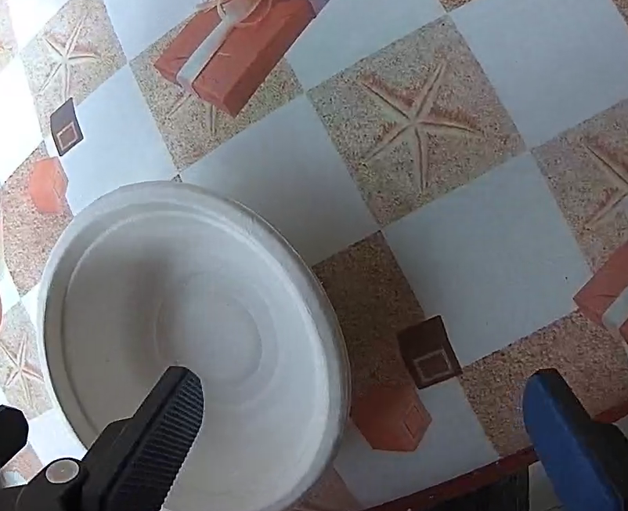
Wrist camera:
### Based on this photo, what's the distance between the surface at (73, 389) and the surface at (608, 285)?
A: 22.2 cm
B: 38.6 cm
A

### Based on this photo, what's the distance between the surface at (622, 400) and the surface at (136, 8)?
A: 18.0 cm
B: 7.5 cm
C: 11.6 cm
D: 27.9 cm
D

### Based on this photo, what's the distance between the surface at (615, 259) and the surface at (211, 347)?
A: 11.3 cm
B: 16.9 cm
B

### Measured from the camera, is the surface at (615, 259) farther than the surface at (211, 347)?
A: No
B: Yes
A

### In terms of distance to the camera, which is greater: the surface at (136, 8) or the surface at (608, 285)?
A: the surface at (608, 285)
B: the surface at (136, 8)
B

